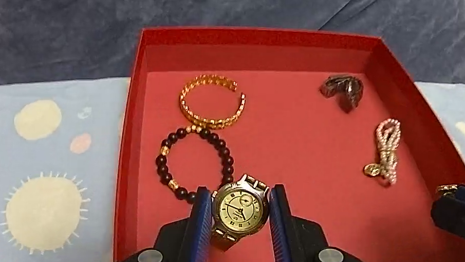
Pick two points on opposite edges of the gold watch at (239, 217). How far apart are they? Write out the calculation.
Actual span ≈ 2.5 cm
Opposite edges: (238, 241), (241, 177)
Span in pixels = √((241 − 238)² + (241 − 177)²) = 64 px
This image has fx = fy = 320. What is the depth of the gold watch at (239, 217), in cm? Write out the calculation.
Depth = focal length × actual span / span in pixels = 320 × 2.5 / 64 = 12.5 cm
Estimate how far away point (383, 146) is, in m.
0.254
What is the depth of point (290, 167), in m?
0.243
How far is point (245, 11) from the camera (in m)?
0.695
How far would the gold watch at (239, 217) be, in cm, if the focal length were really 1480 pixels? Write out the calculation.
Depth = focal length × actual span / span in pixels = 1480 × 2.5 / 64 = 57.8 cm
